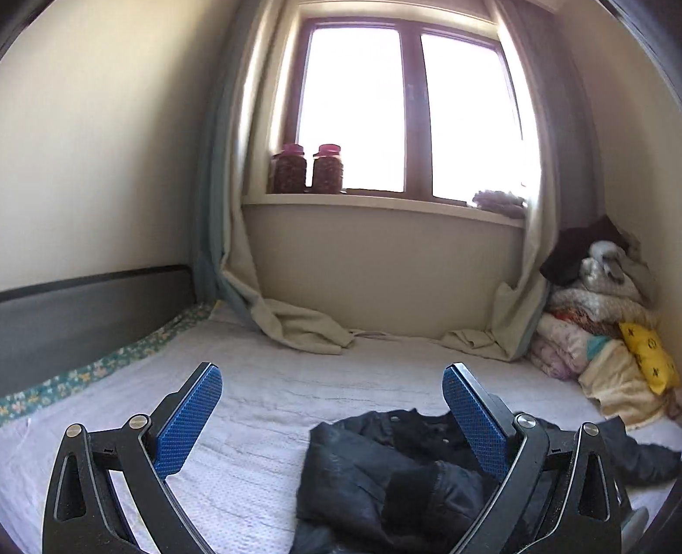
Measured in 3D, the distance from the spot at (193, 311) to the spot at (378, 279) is 767 mm.
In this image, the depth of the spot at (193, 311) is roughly 986 mm.
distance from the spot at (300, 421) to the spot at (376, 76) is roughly 1518 mm
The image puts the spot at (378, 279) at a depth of 1016 mm.
